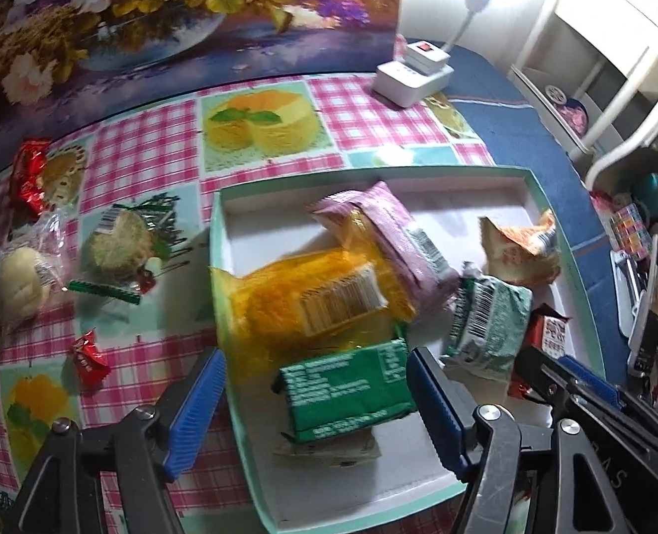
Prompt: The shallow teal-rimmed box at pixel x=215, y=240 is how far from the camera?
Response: That's 18.6 centimetres.

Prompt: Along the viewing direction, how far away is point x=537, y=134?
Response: About 33.0 centimetres.

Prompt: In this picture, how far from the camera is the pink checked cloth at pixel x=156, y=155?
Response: That's 24.0 centimetres.

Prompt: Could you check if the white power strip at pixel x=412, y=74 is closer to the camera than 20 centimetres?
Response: nope

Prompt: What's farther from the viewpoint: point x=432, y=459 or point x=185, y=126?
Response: The more distant is point x=185, y=126.

